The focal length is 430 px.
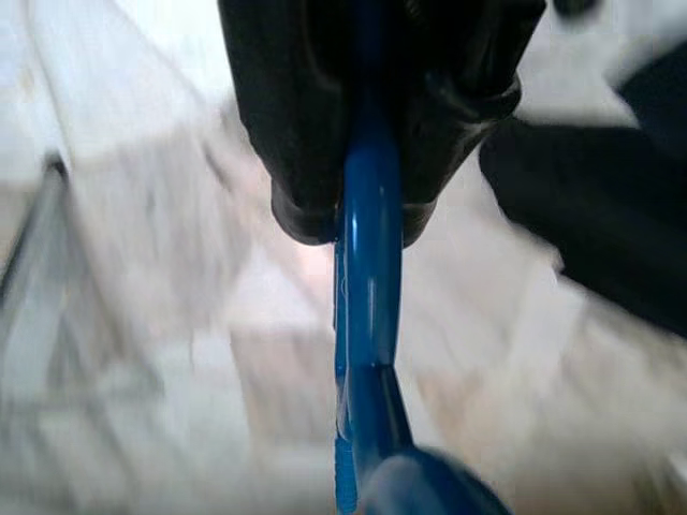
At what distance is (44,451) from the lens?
33.10 inches

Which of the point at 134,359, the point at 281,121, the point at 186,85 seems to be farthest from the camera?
the point at 134,359

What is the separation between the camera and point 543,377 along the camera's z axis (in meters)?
0.825

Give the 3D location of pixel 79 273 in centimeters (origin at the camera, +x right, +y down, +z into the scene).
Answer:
(-45.9, 2.3, 74.1)

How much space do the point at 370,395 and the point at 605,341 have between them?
0.908m

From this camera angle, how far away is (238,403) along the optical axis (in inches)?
32.67

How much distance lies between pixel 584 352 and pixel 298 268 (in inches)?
22.30

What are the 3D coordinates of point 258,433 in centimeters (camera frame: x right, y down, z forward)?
(-17.2, 34.8, 85.2)

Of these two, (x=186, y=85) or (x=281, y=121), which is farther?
(x=186, y=85)

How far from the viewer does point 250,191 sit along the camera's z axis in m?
0.687

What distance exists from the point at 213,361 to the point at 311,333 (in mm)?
195

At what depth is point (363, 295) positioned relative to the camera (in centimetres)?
6.4

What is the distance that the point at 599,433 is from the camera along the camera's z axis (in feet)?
2.860

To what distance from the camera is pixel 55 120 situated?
647 mm

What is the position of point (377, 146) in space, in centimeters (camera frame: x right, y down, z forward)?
(0.5, -1.6, 6.1)

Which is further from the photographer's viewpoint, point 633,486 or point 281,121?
point 633,486

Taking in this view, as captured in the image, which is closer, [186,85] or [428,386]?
[186,85]

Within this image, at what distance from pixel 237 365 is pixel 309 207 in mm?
782

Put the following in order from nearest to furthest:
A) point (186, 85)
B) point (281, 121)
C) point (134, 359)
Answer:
point (281, 121)
point (186, 85)
point (134, 359)

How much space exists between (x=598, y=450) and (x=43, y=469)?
112.9 cm

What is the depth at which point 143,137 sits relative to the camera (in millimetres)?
656

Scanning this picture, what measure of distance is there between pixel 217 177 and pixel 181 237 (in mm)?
123

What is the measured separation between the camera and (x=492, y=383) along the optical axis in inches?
32.37
